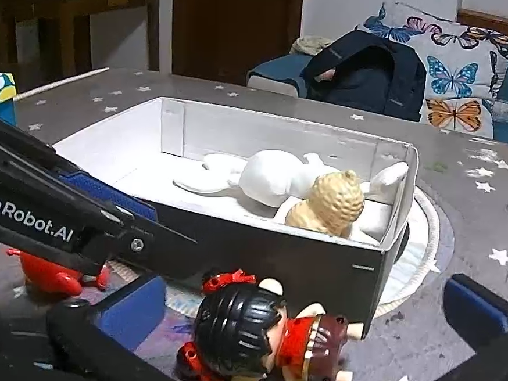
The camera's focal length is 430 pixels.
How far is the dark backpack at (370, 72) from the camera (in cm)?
145.2
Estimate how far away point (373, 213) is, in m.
0.400
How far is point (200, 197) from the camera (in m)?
0.405
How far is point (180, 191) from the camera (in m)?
0.412
